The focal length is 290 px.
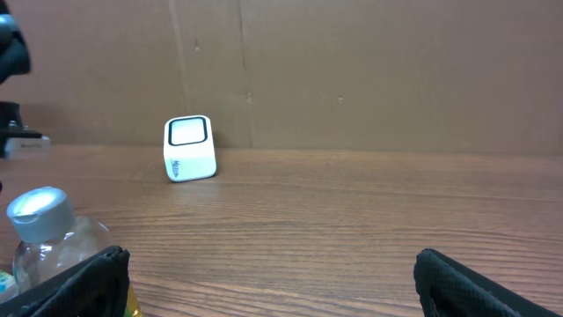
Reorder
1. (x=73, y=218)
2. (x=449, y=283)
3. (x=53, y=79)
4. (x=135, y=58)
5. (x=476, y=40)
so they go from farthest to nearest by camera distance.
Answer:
(x=53, y=79)
(x=135, y=58)
(x=476, y=40)
(x=73, y=218)
(x=449, y=283)

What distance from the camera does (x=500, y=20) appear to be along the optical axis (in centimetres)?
48.3

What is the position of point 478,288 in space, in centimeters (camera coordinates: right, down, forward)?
(4.7, 3.1, 6.7)

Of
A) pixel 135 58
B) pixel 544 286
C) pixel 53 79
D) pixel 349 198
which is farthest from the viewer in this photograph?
pixel 53 79

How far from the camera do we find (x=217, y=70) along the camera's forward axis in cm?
60.3

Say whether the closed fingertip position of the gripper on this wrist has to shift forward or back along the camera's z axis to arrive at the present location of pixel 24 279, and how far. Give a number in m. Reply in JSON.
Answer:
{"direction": "forward", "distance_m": 0.093}

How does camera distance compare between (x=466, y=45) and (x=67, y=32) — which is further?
(x=67, y=32)

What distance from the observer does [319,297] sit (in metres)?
0.295

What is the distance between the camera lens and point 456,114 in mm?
557

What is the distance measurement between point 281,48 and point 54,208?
47.7cm

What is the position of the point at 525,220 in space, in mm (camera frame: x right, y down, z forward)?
(339, 87, 388)

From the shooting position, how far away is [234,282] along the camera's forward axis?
1.041ft

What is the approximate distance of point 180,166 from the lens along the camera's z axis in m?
0.514

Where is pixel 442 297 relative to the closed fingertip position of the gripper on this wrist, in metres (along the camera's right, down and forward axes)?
(0.046, 0.005, -0.015)

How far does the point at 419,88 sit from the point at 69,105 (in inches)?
31.97

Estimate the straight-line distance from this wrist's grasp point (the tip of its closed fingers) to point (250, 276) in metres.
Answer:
0.252

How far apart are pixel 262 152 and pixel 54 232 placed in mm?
465

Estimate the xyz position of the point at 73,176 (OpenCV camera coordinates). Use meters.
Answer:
(-0.414, 0.039, 0.570)

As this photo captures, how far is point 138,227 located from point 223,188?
146 mm

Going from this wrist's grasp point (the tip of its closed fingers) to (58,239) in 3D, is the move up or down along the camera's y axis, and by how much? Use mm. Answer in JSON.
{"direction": "down", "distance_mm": 20}

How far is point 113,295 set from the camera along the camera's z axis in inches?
3.40

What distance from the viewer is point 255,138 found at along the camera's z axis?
0.653m

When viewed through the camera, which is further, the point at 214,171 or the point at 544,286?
the point at 214,171

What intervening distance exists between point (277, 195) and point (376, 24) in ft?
1.169

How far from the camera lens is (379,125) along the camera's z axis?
1.943 feet

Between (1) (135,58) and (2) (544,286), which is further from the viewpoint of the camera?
(1) (135,58)

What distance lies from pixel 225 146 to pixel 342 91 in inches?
11.58
